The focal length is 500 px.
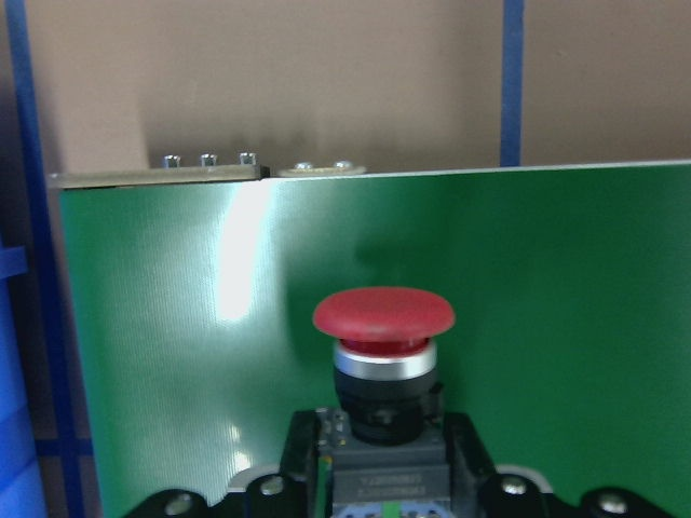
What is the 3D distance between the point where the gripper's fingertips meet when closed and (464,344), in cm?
5.5

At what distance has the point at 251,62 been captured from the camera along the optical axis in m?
0.243

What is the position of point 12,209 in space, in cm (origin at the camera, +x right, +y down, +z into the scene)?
(-17.2, -2.6, 25.6)

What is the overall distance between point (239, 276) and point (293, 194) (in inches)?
1.48

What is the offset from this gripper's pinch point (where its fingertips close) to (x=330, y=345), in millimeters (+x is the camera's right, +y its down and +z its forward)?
(-19, -24, 36)

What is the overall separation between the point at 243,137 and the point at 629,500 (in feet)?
0.702

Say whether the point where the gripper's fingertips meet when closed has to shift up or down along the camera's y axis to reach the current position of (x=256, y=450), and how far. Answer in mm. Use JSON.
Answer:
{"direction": "down", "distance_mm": 19}

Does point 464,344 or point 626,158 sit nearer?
point 464,344

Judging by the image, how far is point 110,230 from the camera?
7.42 inches

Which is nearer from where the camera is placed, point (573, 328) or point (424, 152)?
point (573, 328)

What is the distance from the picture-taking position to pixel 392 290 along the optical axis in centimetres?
15.7

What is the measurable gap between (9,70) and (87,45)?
42 mm

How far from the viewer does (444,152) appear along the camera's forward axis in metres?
0.249

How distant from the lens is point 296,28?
0.789ft

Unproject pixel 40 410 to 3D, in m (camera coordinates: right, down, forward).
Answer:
(-0.169, 0.082, 0.273)

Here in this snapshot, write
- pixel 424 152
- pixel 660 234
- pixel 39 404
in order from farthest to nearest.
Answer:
pixel 39 404, pixel 424 152, pixel 660 234

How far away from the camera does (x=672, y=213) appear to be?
0.614 feet

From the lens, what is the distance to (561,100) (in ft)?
0.804

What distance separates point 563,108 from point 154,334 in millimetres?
214

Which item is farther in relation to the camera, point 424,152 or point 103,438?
point 424,152

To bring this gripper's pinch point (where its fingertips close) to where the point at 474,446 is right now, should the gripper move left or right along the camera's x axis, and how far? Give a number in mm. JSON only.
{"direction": "right", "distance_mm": 21}

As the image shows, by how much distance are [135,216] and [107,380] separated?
0.067 metres

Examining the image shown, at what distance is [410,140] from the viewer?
24.9 centimetres

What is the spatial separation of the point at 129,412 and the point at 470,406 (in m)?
0.136

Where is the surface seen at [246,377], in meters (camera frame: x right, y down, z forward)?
(-0.040, 0.046, 0.198)

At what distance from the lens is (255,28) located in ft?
0.790

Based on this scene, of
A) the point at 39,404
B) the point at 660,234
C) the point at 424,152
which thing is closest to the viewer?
the point at 660,234
